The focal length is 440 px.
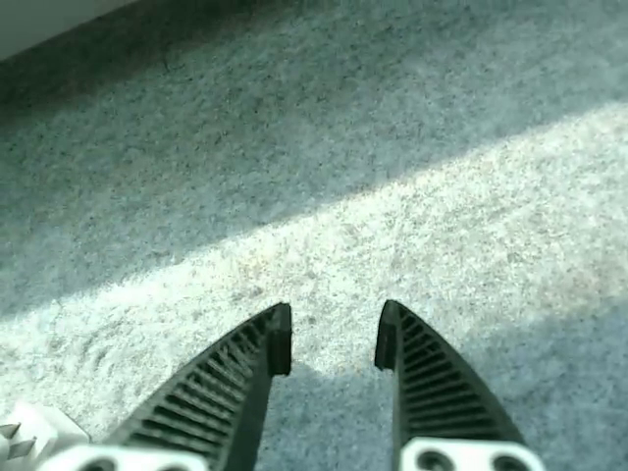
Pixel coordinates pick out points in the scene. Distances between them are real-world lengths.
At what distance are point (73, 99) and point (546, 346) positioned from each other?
0.345 m

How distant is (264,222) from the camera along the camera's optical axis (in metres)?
0.218

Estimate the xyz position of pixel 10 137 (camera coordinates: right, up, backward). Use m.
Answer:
(-0.234, 0.073, -0.328)

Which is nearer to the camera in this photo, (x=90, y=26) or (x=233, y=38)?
(x=233, y=38)

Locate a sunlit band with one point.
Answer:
[461, 206]

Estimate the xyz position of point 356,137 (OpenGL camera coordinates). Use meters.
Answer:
(0.016, 0.051, -0.227)

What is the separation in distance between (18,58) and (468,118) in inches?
15.75

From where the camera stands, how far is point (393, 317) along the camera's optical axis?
12.2 cm

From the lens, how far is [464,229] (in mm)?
185

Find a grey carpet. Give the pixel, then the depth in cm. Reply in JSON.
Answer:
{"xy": [412, 129], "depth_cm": 21.9}

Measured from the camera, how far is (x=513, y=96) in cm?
21.1

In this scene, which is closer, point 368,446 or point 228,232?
point 368,446

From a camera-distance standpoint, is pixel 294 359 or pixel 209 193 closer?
pixel 294 359

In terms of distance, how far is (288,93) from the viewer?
260 mm

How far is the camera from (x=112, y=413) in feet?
0.627

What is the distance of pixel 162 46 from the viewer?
1.075 ft

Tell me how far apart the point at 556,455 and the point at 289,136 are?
0.608 feet

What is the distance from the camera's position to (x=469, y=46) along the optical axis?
0.774 feet

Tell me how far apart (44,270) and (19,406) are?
2.91 inches
